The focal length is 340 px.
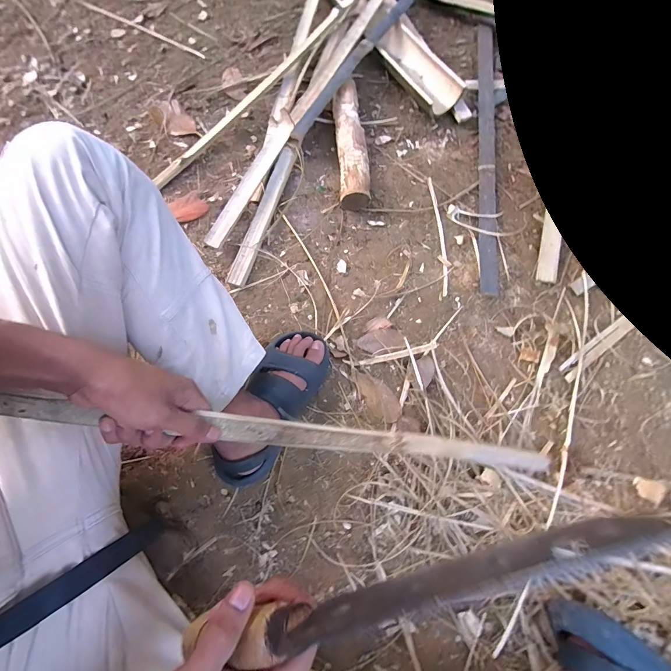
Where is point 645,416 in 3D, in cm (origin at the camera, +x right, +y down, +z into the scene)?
(55.5, 14.5, 60.2)

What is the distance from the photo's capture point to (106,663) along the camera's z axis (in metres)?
0.288

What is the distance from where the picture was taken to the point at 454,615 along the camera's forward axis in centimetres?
49.8

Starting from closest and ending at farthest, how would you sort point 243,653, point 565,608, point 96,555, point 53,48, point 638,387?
point 243,653
point 96,555
point 565,608
point 638,387
point 53,48

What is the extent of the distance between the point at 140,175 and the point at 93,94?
0.636 m

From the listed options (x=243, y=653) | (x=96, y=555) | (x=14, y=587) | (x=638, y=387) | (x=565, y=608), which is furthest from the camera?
(x=638, y=387)

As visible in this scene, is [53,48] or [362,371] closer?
[362,371]

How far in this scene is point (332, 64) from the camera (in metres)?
0.747

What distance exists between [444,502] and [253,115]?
882 mm

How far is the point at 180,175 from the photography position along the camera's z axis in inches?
27.54

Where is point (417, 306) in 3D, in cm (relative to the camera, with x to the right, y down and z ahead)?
(15.9, -5.6, 65.2)

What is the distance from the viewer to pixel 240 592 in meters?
0.230

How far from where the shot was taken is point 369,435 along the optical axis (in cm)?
41.4

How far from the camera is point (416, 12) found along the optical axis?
874 mm

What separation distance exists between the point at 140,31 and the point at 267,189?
1.972ft

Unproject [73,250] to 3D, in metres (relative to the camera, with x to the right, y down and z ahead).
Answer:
(-0.257, -0.083, 0.330)

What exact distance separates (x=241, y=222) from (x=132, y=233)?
1.110 feet

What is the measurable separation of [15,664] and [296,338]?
0.449 meters

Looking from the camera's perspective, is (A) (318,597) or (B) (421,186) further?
(B) (421,186)

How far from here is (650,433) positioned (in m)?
0.596

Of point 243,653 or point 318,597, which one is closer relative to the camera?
point 243,653

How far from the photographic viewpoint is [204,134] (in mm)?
731

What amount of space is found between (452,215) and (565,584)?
664 millimetres
